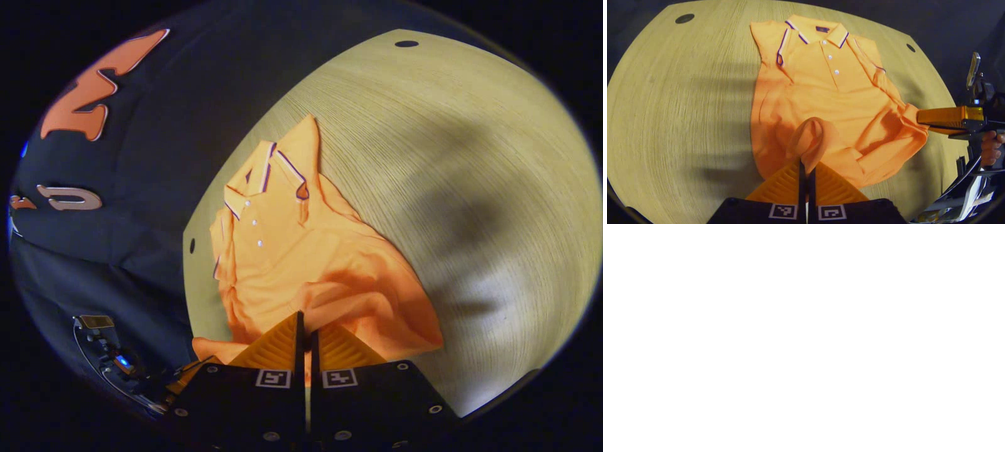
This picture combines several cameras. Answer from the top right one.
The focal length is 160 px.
Which is nearest the camera out of the tabletop located at (x=678, y=113) and the shirt located at (x=832, y=103)? Answer in JSON.
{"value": "tabletop"}
is point (x=678, y=154) behind point (x=868, y=21) depth-wise
Answer in JSON.
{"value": false}
Find the depth of point (x=916, y=189). In metres, please. Roughly is fine. Answer in JSON.
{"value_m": 0.23}
Depth of point (x=746, y=101) from the viewer in metres? Roughly is fine. Answer in JSON.
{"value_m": 0.22}
How far away from the viewer does point (x=687, y=45) sit in metres? Roughly is fine. Answer in JSON.
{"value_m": 0.22}
Range to point (x=803, y=106) in metres? Roughly is fine. Answer in JSON.
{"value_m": 0.24}
Let me know the depth of point (x=793, y=77). In metres, please. Roughly is fine. Answer in JSON.
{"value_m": 0.25}
